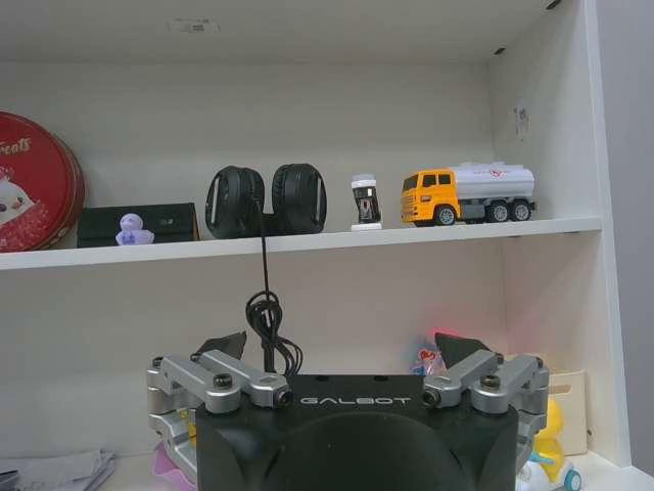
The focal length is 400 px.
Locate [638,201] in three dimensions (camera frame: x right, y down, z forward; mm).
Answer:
(444, -67, 557)

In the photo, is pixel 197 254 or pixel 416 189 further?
pixel 416 189

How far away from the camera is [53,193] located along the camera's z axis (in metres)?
0.592

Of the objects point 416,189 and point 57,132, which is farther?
point 57,132

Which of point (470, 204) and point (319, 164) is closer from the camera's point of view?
point (470, 204)

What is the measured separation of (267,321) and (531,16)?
0.628 meters

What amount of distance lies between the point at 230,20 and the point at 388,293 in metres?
0.520

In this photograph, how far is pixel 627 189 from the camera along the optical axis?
1.818 feet

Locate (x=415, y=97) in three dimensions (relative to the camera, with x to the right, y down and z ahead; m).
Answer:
(0.178, -0.289, 0.763)

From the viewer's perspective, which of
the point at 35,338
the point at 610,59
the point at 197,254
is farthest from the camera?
the point at 35,338

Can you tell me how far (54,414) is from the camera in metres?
0.660

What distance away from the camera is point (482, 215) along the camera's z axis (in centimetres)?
59.5

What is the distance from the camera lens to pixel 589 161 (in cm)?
55.9

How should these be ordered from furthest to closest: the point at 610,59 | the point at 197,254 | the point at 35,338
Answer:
the point at 35,338 → the point at 610,59 → the point at 197,254

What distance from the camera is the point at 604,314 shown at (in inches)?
21.77

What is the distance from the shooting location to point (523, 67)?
0.683m

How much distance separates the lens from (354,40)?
65.9 centimetres

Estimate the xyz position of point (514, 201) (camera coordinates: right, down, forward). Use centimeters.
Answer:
(29.3, -7.3, 60.7)

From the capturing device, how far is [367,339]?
74.3 centimetres

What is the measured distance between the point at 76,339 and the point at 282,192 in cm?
45.7

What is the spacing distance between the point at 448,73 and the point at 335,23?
11.05 inches

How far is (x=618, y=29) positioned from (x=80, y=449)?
1058 mm

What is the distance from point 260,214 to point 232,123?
1.023ft
